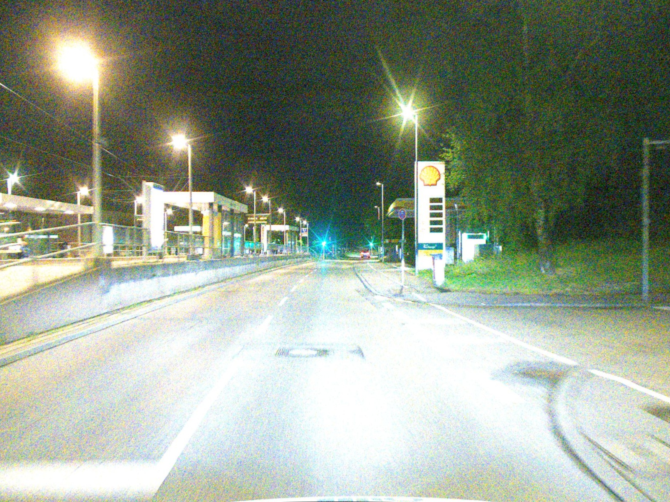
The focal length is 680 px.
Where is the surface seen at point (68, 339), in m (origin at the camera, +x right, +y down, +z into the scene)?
(-4.18, 1.33, 10.63)

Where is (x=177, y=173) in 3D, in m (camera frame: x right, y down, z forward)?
(-9.48, -4.47, 40.68)

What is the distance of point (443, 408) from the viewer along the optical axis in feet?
21.3

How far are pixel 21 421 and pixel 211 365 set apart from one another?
300cm

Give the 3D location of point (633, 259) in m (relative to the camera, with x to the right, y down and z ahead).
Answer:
(9.67, 0.28, 21.90)

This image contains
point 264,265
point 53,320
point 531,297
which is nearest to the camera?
point 53,320

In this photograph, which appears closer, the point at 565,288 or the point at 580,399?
the point at 580,399

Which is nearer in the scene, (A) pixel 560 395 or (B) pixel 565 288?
(A) pixel 560 395

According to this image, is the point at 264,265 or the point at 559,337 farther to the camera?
the point at 264,265

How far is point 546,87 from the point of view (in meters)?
20.7

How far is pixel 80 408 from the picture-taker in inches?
249

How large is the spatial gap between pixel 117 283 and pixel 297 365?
786 cm

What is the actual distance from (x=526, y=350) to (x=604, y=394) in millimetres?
3449

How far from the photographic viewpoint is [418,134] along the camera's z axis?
3409cm

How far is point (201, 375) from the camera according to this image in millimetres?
7869

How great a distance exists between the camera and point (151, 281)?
18.0 metres

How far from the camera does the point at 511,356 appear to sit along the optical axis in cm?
953

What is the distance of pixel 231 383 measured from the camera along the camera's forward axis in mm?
7586

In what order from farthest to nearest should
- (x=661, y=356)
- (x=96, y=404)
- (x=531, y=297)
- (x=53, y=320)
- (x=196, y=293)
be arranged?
1. (x=196, y=293)
2. (x=531, y=297)
3. (x=53, y=320)
4. (x=661, y=356)
5. (x=96, y=404)

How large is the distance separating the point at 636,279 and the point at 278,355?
1471 cm

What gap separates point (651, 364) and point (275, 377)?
15.4 ft

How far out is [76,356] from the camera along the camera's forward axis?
9.26m

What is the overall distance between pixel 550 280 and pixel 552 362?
43.2 feet
